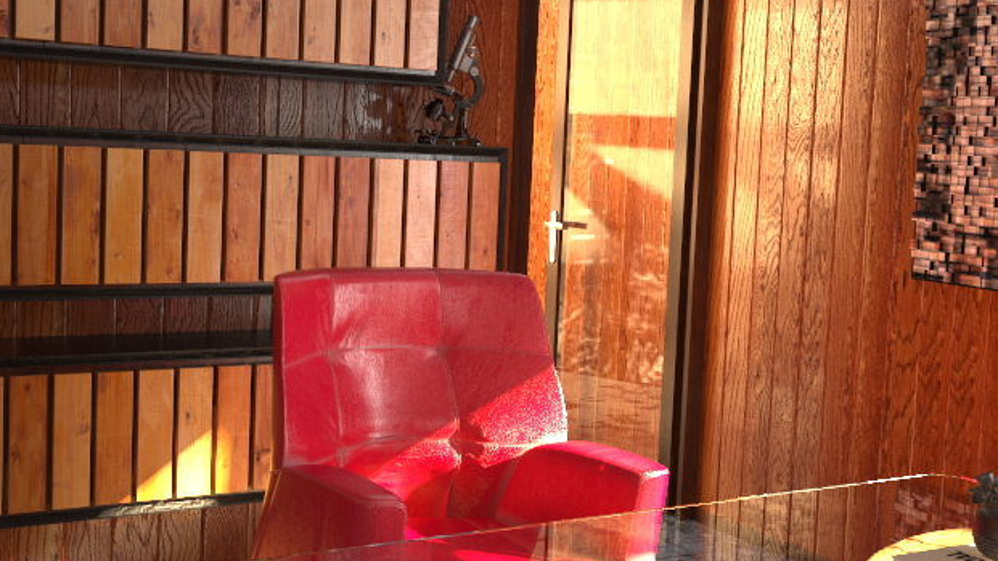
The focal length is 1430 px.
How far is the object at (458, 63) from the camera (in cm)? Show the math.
Edge pixels: (469, 15), (459, 144)
Actual size ≈ 34.9 cm
Size in the image = √((469 - 459)² + (144 - 15)²) = 129 px
Depth = focal length · actual size / size in the image = 1430 · 34.9 / 129 = 386.9 cm
